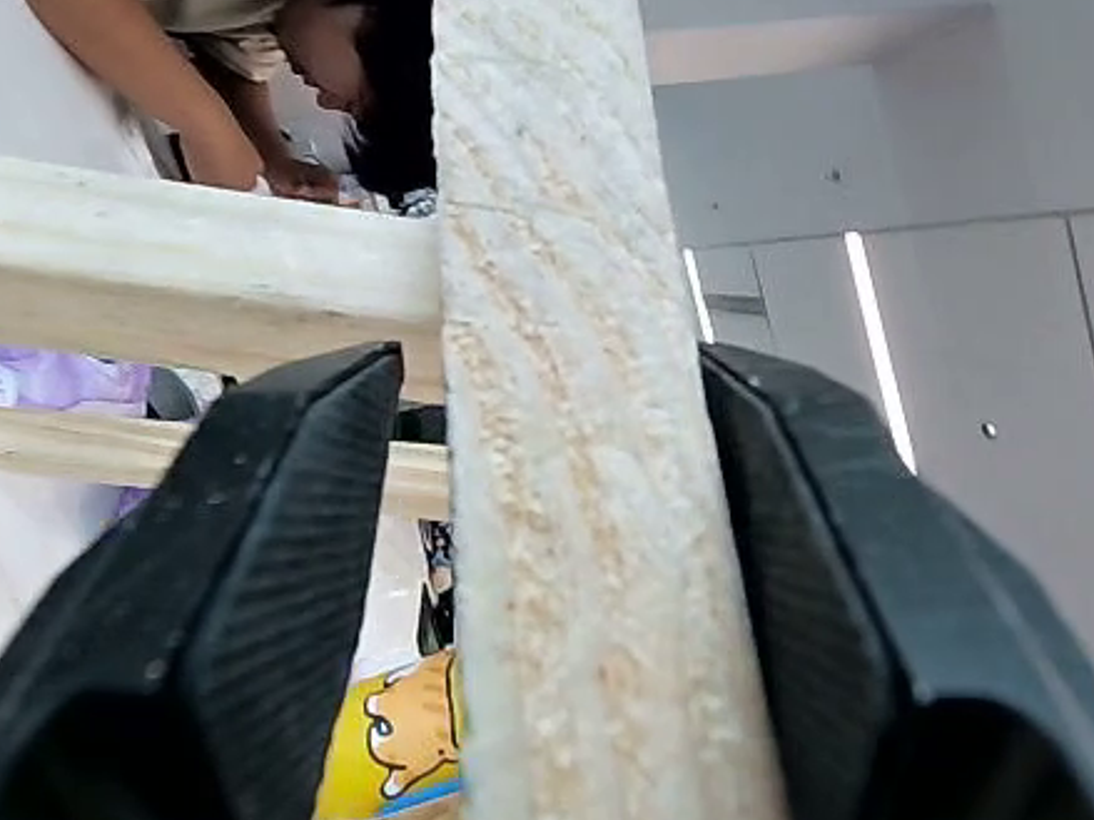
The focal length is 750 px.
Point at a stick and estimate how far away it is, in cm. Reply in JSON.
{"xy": [609, 656], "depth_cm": 7.0}
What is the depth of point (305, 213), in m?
0.113
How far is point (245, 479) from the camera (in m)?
0.063
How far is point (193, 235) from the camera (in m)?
0.109
